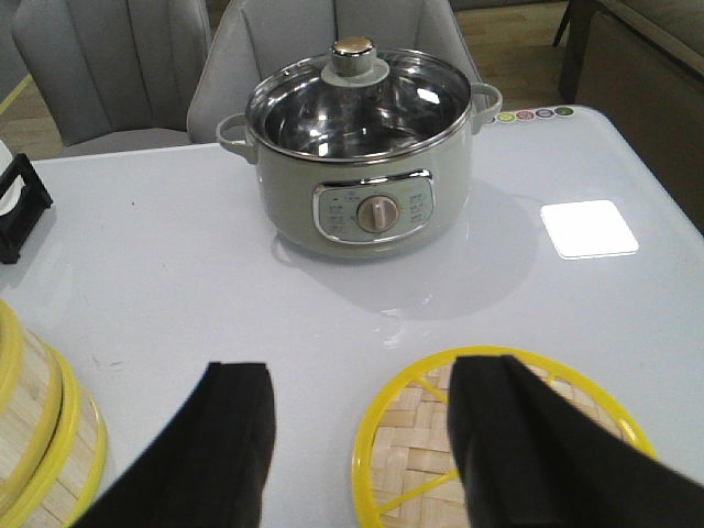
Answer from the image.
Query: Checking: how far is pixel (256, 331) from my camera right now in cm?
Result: 53.8
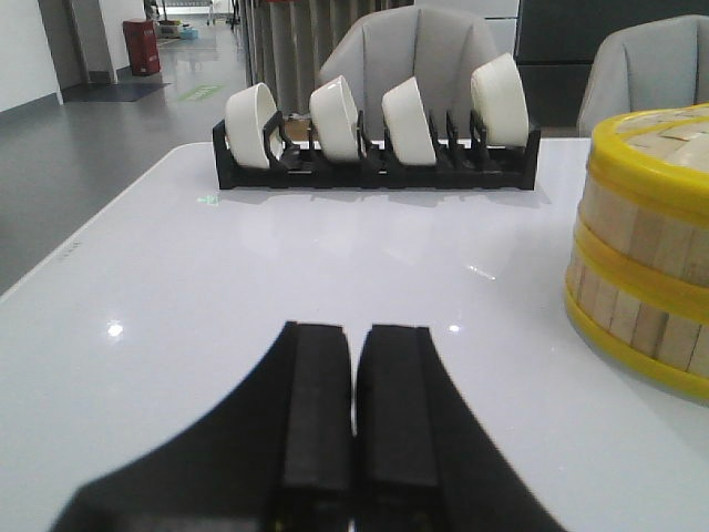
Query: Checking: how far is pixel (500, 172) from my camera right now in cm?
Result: 67.7
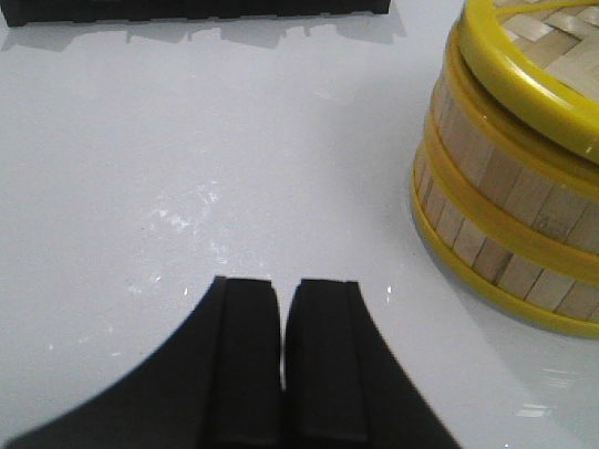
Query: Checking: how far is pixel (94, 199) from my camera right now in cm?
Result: 40.7
